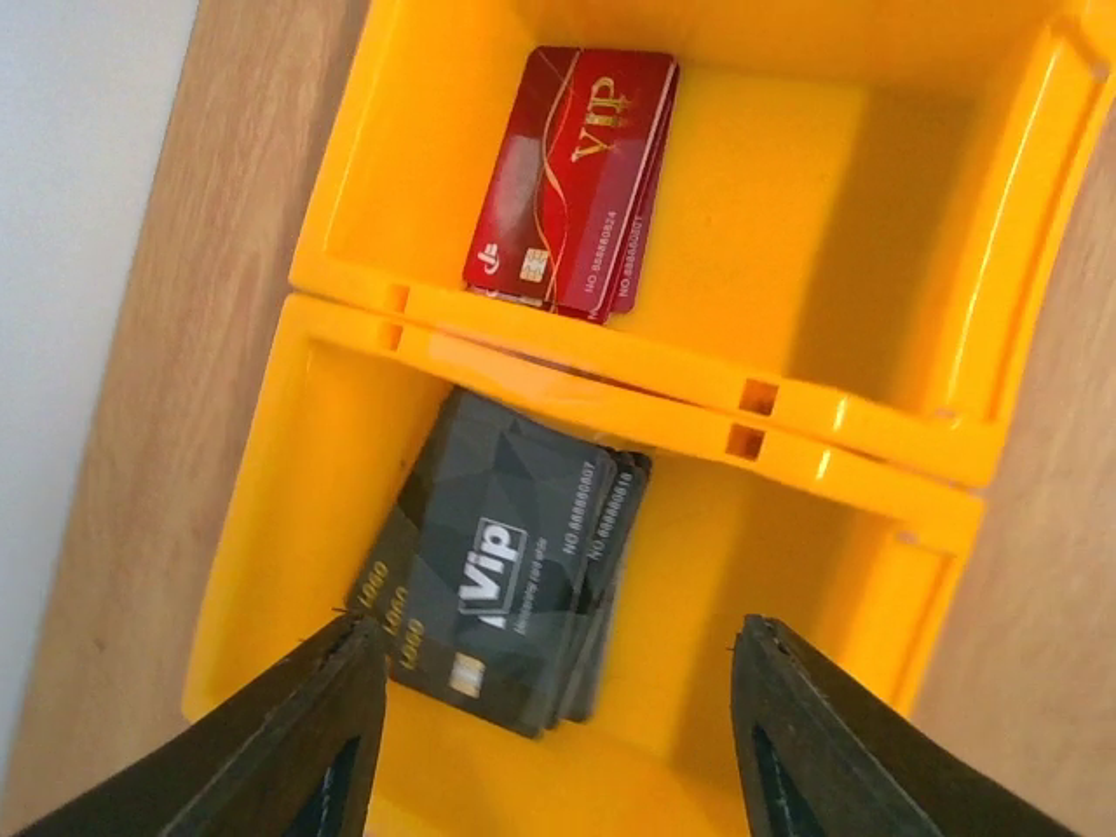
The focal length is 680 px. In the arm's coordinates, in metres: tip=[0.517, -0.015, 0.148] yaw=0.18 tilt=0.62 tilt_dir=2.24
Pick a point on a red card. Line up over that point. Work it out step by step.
Red card: at (571, 183)
Going straight down, the gripper lands at: (686, 555)
Offset right in the image ≈ -0.036 m
Offset up in the image ≈ 0.121 m
Image right, in the arm's axes = (cos(yaw), sin(yaw)) = (cos(0.18), sin(0.18)) = (0.984, 0.179)
Image up, in the arm's axes = (-sin(yaw), cos(yaw)) = (-0.179, 0.984)
Move = offset right × image right + offset up × image up = -0.036 × (0.984, 0.179) + 0.121 × (-0.179, 0.984) = (-0.057, 0.113) m
Target = tip + move = (0.517, -0.015) + (-0.057, 0.113) = (0.460, 0.098) m
Distance to move = √((-0.057)² + 0.113²) = 0.127 m
Lined up before moving (within 0.02 m)? 0.127 ≥ 0.02, so no
